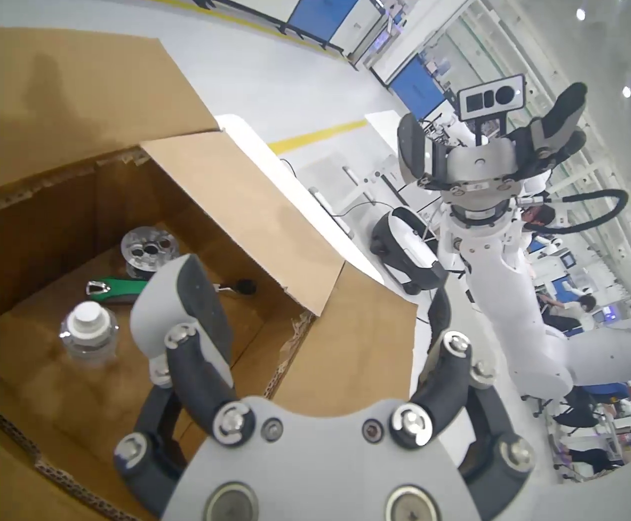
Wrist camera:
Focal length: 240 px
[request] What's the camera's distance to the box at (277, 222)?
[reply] 27.2 cm
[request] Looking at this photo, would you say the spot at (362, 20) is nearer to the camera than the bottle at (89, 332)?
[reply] no
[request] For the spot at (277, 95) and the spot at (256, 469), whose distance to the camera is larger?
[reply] the spot at (277, 95)
